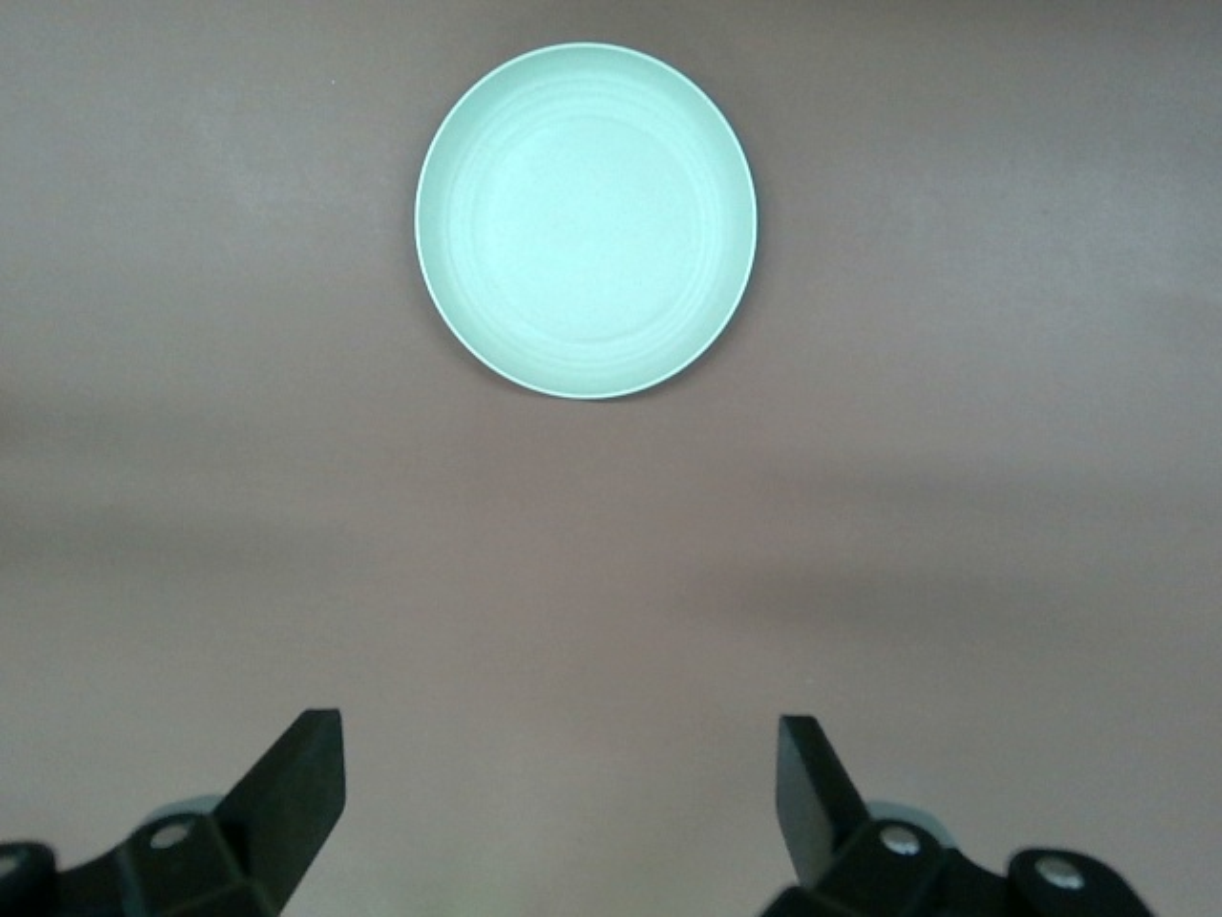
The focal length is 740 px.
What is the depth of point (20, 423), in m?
0.54
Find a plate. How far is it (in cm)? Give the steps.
Pixel: (587, 191)
Edges: (585, 44), (585, 398)
Apparent size = 398 − 44 = 354 px
Actual size ≈ 22.7 cm
Distance from the camera = focal length × actual size / apparent size = 740 × 22.7 / 354 = 47.5 cm
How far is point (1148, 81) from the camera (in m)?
0.49
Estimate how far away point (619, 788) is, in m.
0.60
